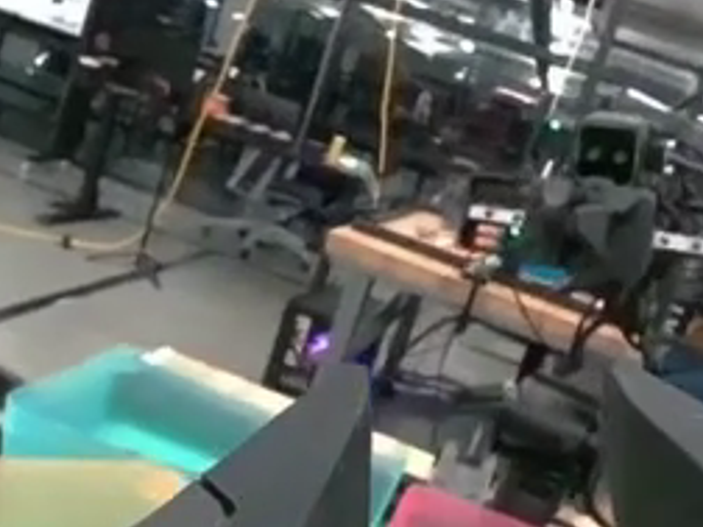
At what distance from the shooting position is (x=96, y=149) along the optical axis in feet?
15.446

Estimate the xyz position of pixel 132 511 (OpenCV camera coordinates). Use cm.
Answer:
(-13.2, 15.0, 55.7)

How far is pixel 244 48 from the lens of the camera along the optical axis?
14.630 ft

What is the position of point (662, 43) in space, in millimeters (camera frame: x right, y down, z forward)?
(1528, -1082, 4327)

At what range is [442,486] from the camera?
80.0 centimetres

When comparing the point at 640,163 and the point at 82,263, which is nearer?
the point at 640,163

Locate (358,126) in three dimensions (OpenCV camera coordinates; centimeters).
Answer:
(4.0, -67.3, 444.7)

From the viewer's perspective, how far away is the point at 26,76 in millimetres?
5244

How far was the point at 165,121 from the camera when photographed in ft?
14.278

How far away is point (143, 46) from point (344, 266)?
2644 mm

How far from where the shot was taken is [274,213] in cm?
496.8

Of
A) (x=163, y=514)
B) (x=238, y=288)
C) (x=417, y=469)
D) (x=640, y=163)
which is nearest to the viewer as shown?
(x=163, y=514)

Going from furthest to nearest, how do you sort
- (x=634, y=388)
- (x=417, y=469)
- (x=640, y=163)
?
(x=417, y=469), (x=640, y=163), (x=634, y=388)

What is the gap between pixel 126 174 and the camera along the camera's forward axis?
512.4 cm

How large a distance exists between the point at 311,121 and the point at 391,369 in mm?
1711

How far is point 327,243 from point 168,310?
6.117 ft

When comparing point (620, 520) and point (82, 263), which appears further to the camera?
point (82, 263)

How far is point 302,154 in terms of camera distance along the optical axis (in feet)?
14.419

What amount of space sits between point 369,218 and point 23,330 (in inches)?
55.59

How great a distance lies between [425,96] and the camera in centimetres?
442.0

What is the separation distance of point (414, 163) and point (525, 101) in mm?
623

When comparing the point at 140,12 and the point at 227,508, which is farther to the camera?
the point at 140,12

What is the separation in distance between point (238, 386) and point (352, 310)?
4.245 ft
